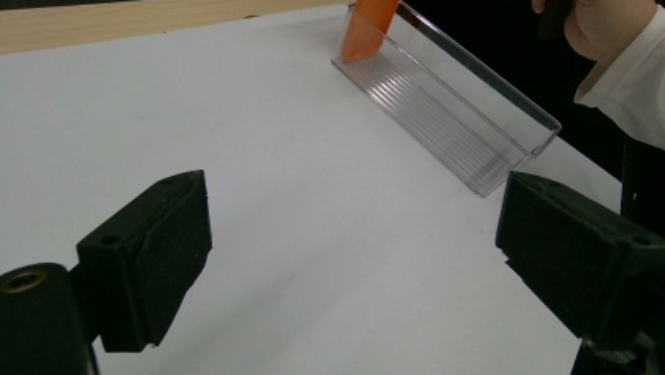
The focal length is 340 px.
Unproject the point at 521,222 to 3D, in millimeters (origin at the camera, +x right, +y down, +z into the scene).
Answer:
(50, 9, 89)

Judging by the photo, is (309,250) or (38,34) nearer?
(309,250)

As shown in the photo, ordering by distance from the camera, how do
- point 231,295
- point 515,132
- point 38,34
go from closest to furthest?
1. point 231,295
2. point 38,34
3. point 515,132

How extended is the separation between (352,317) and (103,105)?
269 millimetres

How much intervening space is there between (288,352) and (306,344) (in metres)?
0.013

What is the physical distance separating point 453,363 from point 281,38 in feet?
1.311

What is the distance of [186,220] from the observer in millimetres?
80

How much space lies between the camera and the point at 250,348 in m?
0.215

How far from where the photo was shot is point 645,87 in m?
0.310

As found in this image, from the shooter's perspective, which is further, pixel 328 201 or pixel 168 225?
pixel 328 201

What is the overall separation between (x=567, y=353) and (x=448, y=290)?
11.5 centimetres

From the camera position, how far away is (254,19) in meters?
0.445

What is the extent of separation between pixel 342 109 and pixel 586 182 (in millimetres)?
350

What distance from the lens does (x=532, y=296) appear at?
314 millimetres

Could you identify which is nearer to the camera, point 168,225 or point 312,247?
point 168,225

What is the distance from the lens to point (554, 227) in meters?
0.079

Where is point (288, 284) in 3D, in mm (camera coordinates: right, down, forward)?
(-31, 70, 248)

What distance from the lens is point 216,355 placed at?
206 mm

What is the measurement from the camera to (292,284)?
0.816ft

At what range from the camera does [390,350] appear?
242 mm

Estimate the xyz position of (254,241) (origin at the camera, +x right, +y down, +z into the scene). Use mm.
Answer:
(-59, 41, 259)

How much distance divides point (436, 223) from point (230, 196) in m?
0.191

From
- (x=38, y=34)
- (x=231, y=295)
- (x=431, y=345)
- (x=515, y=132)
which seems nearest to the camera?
(x=231, y=295)
